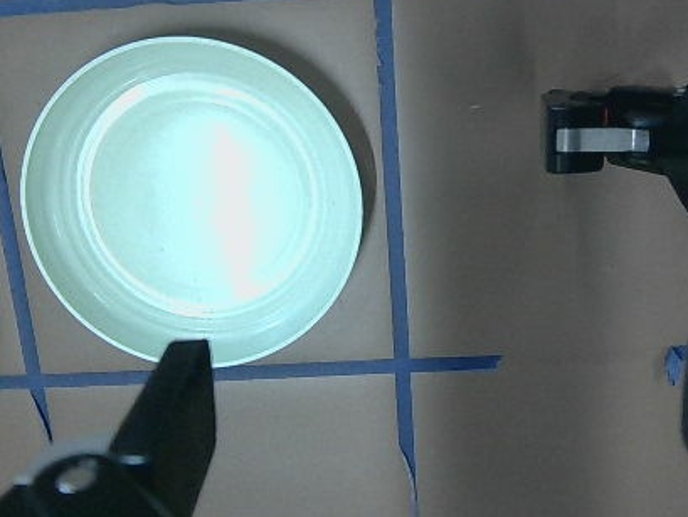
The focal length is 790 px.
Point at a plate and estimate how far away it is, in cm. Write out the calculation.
Location: (192, 191)
Endpoints: (20, 186), (361, 212)
Apparent span = √((361 - 20)² + (212 - 186)²) = 342 px
Physical span ≈ 19.7 cm
Depth = focal length · physical span / apparent span = 790 · 19.7 / 342 = 45.5 cm
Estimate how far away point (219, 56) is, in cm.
43.7
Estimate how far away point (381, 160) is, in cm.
46.6
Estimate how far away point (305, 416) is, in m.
0.51
